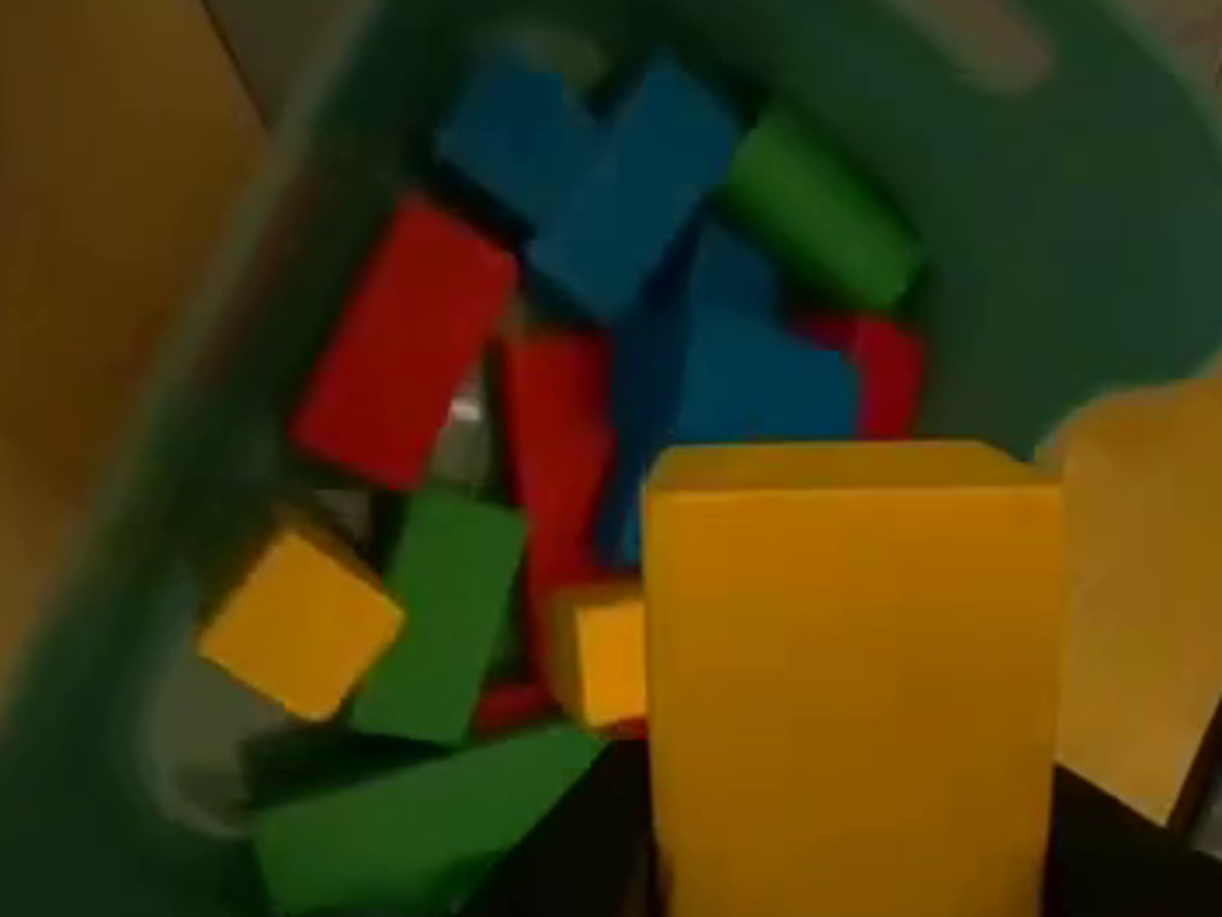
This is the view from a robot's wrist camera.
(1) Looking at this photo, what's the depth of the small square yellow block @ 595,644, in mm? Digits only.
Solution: 252
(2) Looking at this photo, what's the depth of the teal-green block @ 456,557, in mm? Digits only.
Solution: 242
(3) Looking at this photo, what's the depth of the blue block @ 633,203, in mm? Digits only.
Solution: 259
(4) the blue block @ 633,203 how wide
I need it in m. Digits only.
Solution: 0.024
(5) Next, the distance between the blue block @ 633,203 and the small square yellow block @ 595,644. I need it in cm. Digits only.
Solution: 10.2
